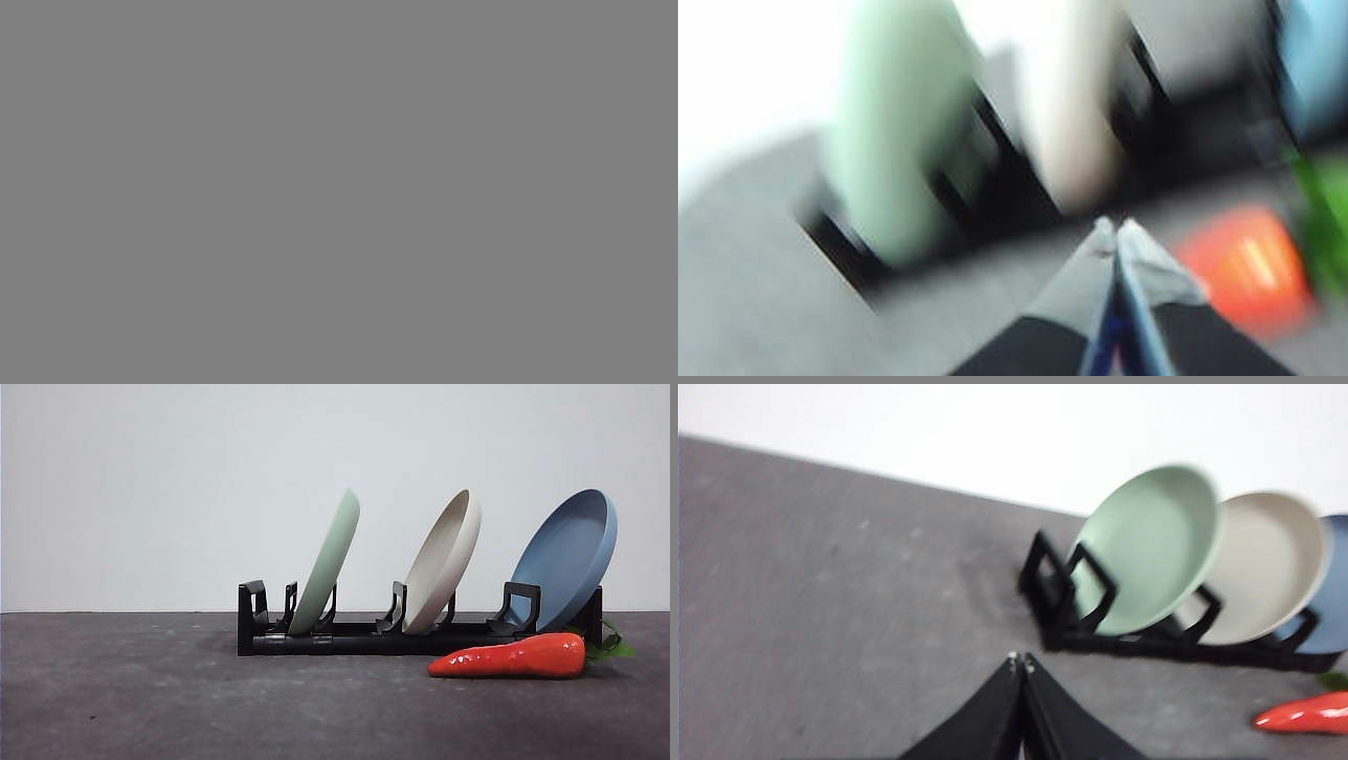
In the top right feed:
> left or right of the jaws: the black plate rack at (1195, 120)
It's right for the black plate rack at (1195, 120).
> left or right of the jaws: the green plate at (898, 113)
It's left for the green plate at (898, 113).
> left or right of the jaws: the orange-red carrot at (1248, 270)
It's right for the orange-red carrot at (1248, 270).
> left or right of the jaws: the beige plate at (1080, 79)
It's left for the beige plate at (1080, 79).
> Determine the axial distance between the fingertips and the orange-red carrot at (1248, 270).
Around 0.170 m forward.
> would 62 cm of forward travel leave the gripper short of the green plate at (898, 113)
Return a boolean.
false
